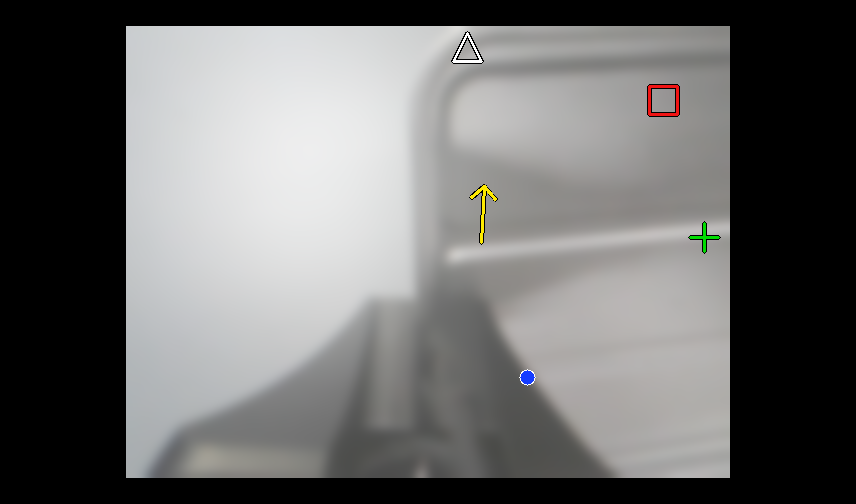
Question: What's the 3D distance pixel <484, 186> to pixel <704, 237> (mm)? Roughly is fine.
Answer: Somewhere around 64 millimetres.

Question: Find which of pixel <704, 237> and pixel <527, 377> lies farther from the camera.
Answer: It's pixel <704, 237>.

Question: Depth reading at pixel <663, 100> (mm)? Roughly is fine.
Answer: That's 111 millimetres.

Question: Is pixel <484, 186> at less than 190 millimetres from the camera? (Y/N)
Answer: Y

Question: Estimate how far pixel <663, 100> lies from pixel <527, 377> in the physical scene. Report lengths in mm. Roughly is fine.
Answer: They're about 74 millimetres apart.

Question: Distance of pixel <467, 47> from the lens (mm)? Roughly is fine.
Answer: The camera is 95 millimetres from pixel <467, 47>.

